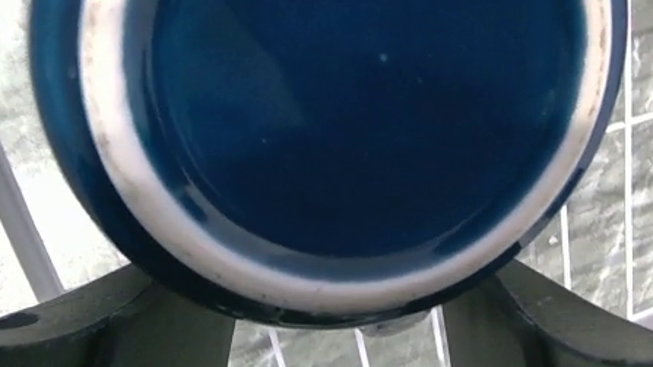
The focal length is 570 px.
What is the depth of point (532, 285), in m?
0.092
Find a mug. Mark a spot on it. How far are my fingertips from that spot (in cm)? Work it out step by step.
Where the fingertips would meet: pixel (341, 221), depth ≈ 14.9 cm
Mug: pixel (329, 21), depth ≈ 7.4 cm
Forward = object depth - fingertip depth = 7.4 - 14.9 = -7.5 cm
Right of the fingertips ≈ 0.1 cm
Down from the fingertips ≈ -3.5 cm
Straight-line distance = sqrt(forward^2 + right^2 + down^2) = sqrt((-7.5)^2 + 0.1^2 + (-3.5)^2) = 8.3 cm
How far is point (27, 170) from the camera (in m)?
0.189
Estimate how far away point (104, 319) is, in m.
0.076
